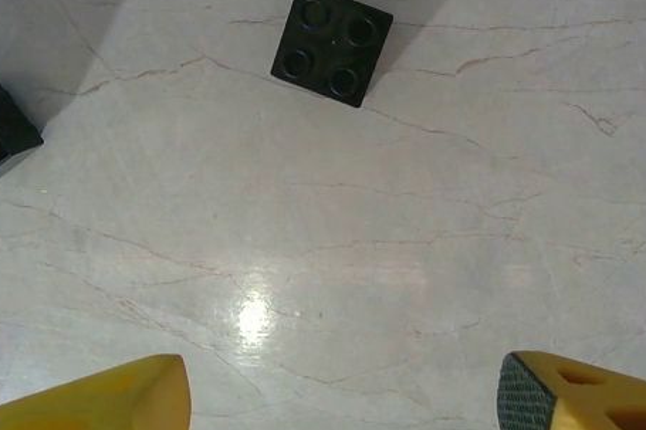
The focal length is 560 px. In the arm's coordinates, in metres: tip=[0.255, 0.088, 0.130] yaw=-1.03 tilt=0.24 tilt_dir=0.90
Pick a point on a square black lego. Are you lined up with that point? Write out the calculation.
Square black lego: at (331, 44)
Where the gripper would land: (370, 192)
Offset right in the image ≈ -0.011 m
Offset up in the image ≈ 0.055 m
Image right, in the arm's axes = (cos(yaw), sin(yaw)) = (cos(-1.03), sin(-1.03)) = (0.515, -0.857)
Image up, in the arm's axes = (-sin(yaw), cos(yaw)) = (0.857, 0.515)
Move = offset right · image right + offset up · image up = -0.011 · (0.515, -0.857) + 0.055 · (0.857, 0.515) = (0.041, 0.038) m
Goal = tip + move = (0.255, 0.088) + (0.041, 0.038) = (0.296, 0.126) m
Distance to move = √(0.041² + 0.038²) = 0.056 m
Lined up (within 0.02 m)? 0.056 ≥ 0.02, so no
